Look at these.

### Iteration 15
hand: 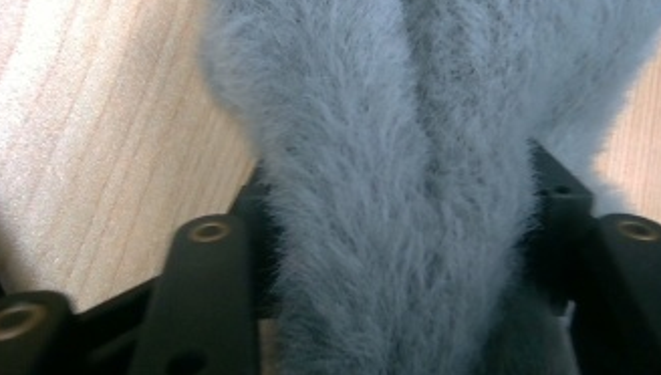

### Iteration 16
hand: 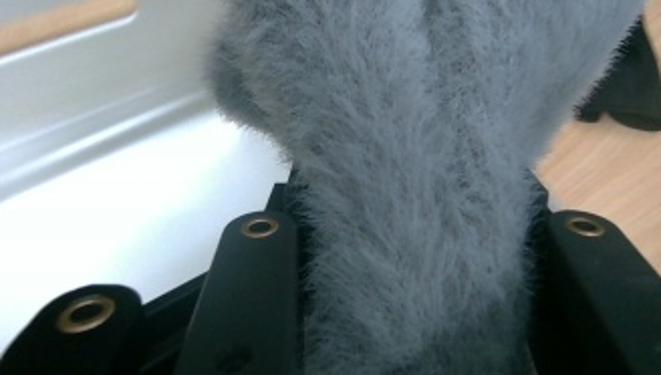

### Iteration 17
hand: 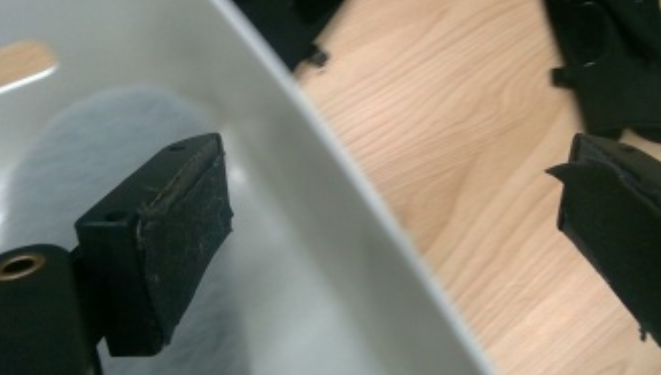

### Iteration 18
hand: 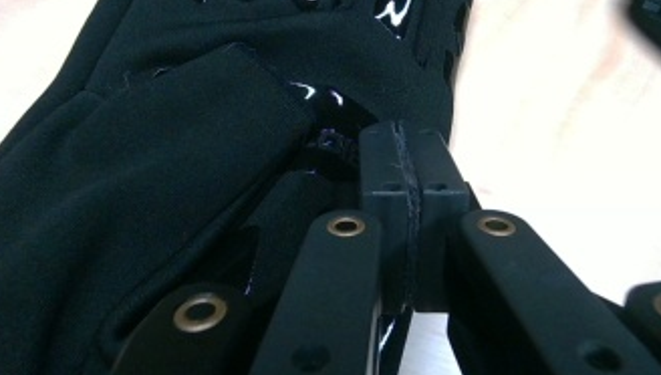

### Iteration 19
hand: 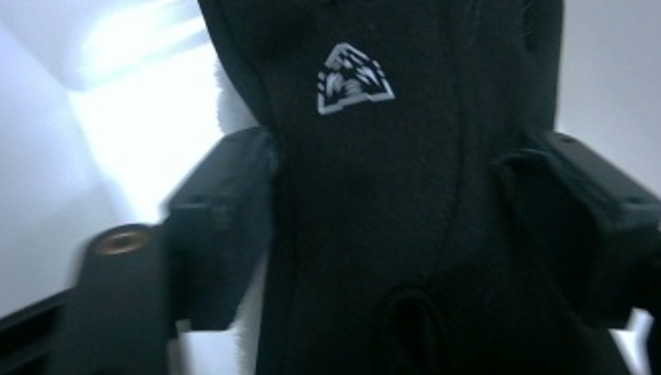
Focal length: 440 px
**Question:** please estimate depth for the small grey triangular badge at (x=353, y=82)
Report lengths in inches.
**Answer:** Approximately 4.7 in.

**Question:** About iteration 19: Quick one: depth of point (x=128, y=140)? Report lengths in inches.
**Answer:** Approximately 7.3 in.

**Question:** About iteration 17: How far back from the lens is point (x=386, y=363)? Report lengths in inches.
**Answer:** Approximately 8.1 in.

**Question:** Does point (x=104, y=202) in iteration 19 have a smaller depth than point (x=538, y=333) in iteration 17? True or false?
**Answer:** True.

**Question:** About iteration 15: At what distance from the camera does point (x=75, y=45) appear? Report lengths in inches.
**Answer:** Approximately 4.0 in.

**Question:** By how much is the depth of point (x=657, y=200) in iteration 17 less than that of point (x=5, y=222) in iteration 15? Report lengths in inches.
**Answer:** 1.1 in.

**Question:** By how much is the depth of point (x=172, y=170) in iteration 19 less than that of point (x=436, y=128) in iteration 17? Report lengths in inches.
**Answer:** 3.0 in.

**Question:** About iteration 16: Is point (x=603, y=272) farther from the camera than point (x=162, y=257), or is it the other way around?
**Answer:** Point (x=162, y=257).

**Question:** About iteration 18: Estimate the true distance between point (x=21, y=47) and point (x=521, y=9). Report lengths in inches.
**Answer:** Approximately 6.1 in.

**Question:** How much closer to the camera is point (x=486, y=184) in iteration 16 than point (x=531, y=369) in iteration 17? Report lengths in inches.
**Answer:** 5.6 in.

